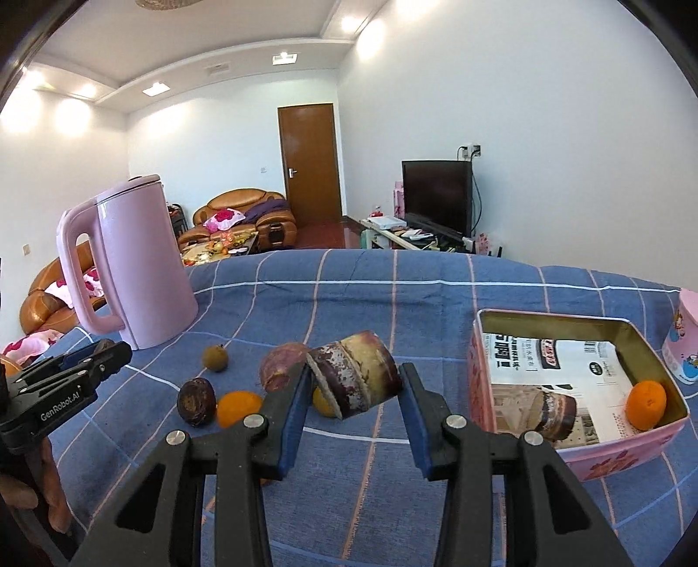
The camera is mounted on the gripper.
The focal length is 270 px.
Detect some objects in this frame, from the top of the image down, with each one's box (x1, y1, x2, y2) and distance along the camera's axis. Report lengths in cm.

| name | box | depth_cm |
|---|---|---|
| brown wooden door | [278, 103, 342, 227] | 361.5 |
| black television | [402, 160, 472, 240] | 157.1 |
| brown leather sofa | [177, 188, 297, 251] | 306.4 |
| dark brown dried fruit | [259, 342, 310, 392] | 18.8 |
| small green fruit | [202, 345, 229, 372] | 23.5 |
| dark brown dried fruit | [177, 378, 216, 426] | 17.9 |
| orange fruit | [312, 388, 336, 418] | 19.0 |
| orange fruit | [216, 391, 263, 428] | 16.9 |

